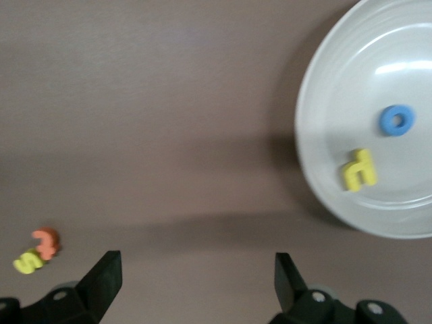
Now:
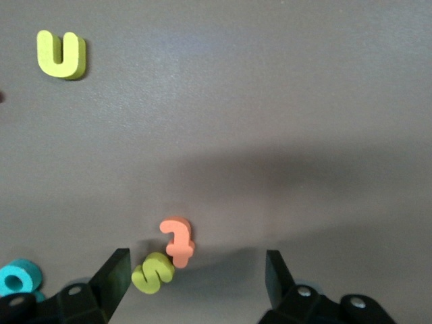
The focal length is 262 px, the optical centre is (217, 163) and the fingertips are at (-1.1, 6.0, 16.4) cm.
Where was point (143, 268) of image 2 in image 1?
[22, 257]
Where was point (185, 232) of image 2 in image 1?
[50, 238]
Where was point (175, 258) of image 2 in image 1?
[43, 254]
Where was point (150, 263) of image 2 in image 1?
[27, 255]
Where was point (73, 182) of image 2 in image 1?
out of view
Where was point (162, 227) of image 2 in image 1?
[33, 235]
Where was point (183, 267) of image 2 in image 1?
[48, 260]
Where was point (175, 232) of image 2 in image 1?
[43, 238]
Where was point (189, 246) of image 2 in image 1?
[52, 247]
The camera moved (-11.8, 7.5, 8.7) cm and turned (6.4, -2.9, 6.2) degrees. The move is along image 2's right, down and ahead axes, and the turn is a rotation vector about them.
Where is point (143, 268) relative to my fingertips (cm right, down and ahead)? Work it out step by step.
Match in image 1: (22, 257)
Lens distortion: small
Corrected for the turn = (22, 257) rotated by (-6.4, 2.9, -6.2) degrees = (45, 308)
Shift in x = 45 - 143 = -98 px
Pixels from centre = 45 - 217 = -172 px
Depth = (focal length * move right - pixels from centre * move ahead) / shift = (262 * (-11.8) - (-172) * 8.7) / (-98) = (-3091.6 - (-1496.4)) / (-98) = -1595.2 / (-98) = 16.3 cm
Right of the camera = (x - centre x) * depth / focal length = (143 - 217) * 16.3 / 262 = -4.6 cm
Down from the camera = (y - centre y) * depth / focal length = (268 - 163) * 16.3 / 262 = 6.5 cm
Offset = (right, down, depth) - fingertips = (-4.6, 6.5, 16.3) - (-1.1, 6.0, 16.4) = (-3.5, 0.5, -0.1) cm
Is that point where the fingertips would close? maybe
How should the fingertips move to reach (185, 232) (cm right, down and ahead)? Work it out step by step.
Match in image 1: (50, 238)
Lens distortion: small
Corrected for the turn = (50, 238) rotated by (-6.4, 2.9, -6.2) degrees = (72, 285)
Shift in x = 72 - 185 = -113 px
Pixels from centre = 72 - 217 = -145 px
Depth = (focal length * move right - pixels from centre * move ahead) / shift = (262 * (-11.8) - (-145) * 8.7) / (-113) = (-3091.6 - (-1261.5)) / (-113) = -1830.1 / (-113) = 16.2 cm
Right of the camera = (x - centre x) * depth / focal length = (185 - 217) * 16.2 / 262 = -2.0 cm
Down from the camera = (y - centre y) * depth / focal length = (232 - 163) * 16.2 / 262 = 4.3 cm
Offset = (right, down, depth) - fingertips = (-2.0, 4.3, 16.2) - (-1.1, 6.0, 16.4) = (-0.9, -1.7, -0.2) cm
Is that point where the fingertips would close? maybe
